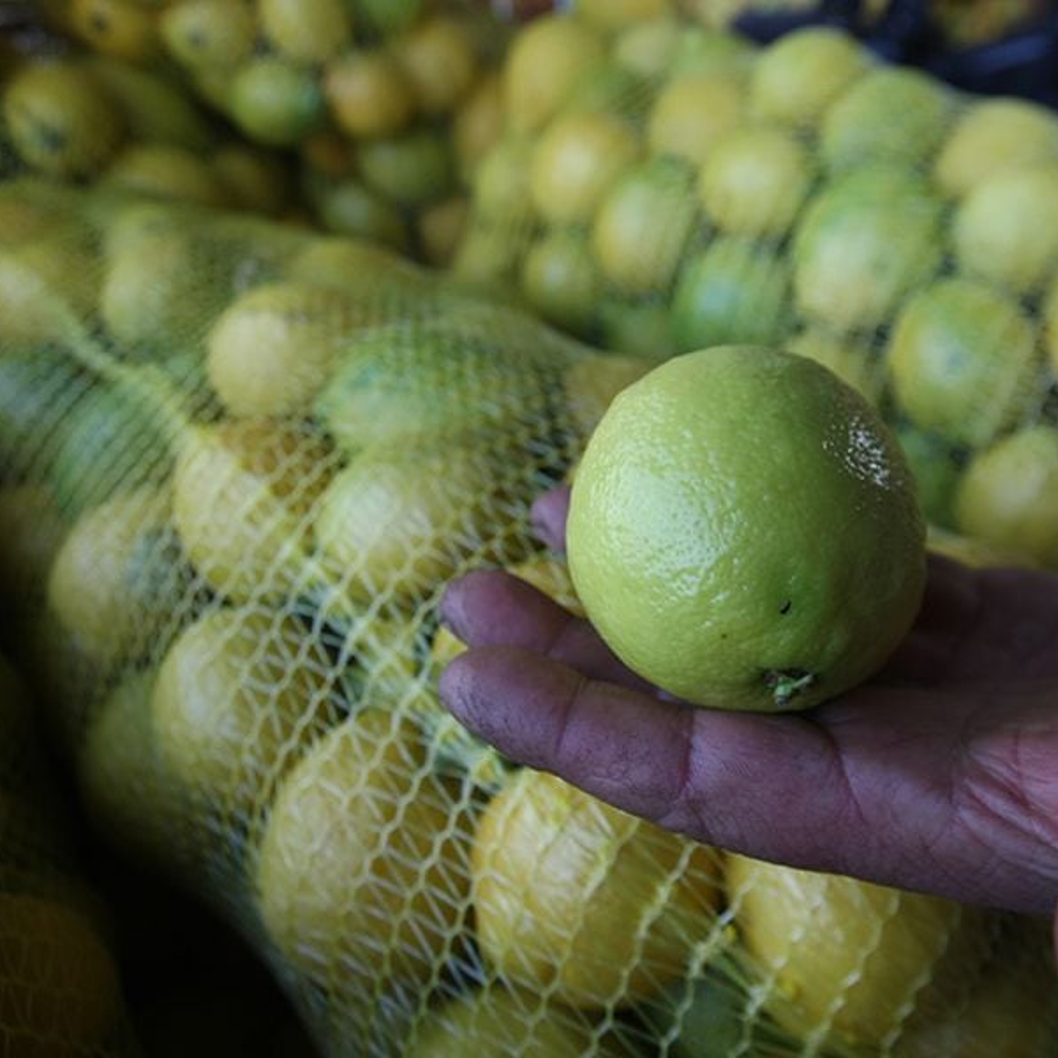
The lemon held in hand at 748,529 has a depth from the camera of 23.9 cm.
Comparing the point at 838,815 and the point at 312,745, the more distant object is the point at 312,745.
The photo places the point at 184,674 at a depth of 32.6 cm.
The point at 711,487 appears at a camera distance of 24.1 cm.
Taking depth into account, the lemon held in hand at 748,529 and the point at 711,487 are 1.0 cm apart.
